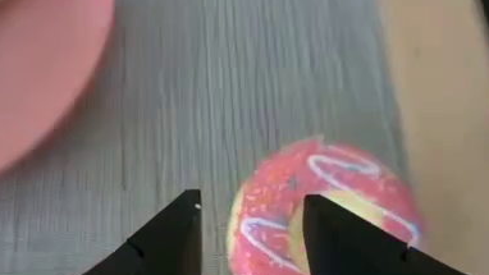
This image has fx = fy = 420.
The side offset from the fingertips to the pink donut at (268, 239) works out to 0.9 centimeters to the right.
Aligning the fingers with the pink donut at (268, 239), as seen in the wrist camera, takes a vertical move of 4.4 centimeters down.
